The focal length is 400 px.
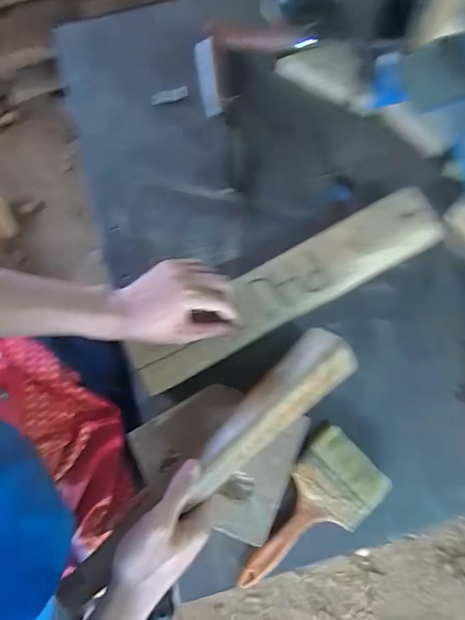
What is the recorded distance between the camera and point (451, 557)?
1117 mm

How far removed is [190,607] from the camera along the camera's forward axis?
109.9 centimetres

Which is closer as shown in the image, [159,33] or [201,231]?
[201,231]

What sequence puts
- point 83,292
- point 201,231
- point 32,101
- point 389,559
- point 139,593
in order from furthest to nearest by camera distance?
point 32,101 > point 389,559 > point 201,231 > point 83,292 > point 139,593

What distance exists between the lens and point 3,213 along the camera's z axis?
4.240 ft

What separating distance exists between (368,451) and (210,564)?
21.5cm

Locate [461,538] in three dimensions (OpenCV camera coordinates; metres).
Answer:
(0.638, 0.638, 1.126)

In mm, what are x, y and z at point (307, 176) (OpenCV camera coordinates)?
(101, -179, 542)

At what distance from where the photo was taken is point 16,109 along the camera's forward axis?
4.342ft

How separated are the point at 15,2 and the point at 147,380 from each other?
4.520 ft

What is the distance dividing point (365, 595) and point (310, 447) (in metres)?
0.939

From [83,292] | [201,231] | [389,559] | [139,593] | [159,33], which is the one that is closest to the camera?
[139,593]

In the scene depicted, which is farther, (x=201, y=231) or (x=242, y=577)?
(x=201, y=231)

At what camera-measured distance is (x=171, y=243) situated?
0.529 m

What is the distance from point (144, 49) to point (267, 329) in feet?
1.497

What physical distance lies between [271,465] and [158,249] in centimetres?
29.8

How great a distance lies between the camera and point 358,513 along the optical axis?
436mm

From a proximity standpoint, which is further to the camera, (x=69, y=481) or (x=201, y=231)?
(x=201, y=231)

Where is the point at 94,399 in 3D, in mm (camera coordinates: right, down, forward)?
(-167, 108, 487)

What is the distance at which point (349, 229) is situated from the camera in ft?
1.578

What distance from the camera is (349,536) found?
17.17 inches

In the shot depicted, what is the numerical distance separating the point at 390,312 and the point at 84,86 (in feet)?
1.833

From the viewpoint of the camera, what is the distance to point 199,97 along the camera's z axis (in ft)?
1.819
